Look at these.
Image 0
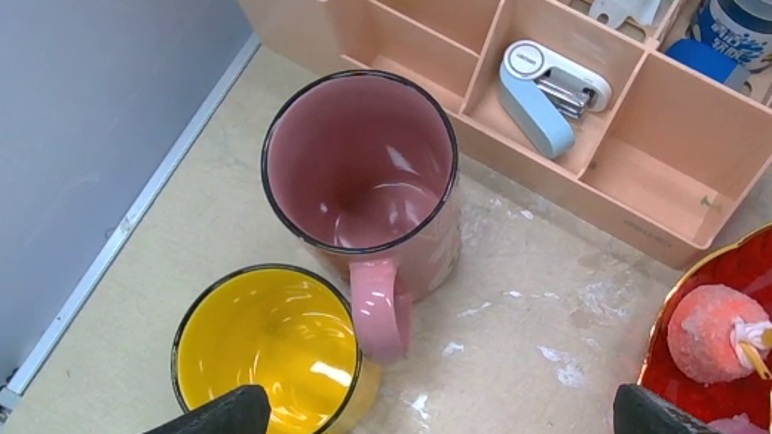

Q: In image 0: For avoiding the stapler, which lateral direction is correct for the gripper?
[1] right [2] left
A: 2
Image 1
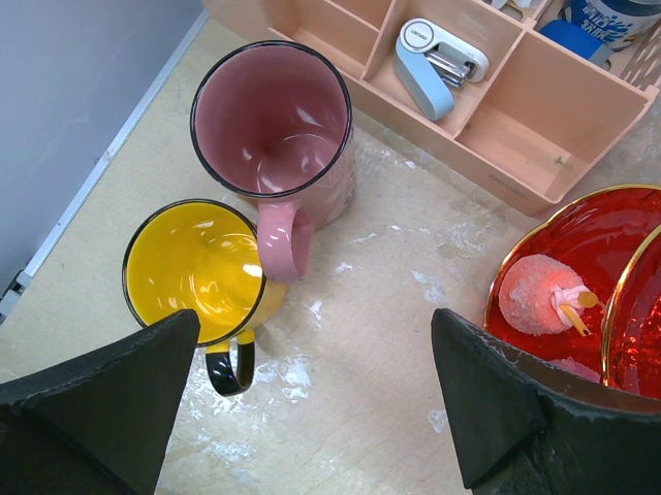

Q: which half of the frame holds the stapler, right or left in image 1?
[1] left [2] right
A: 2
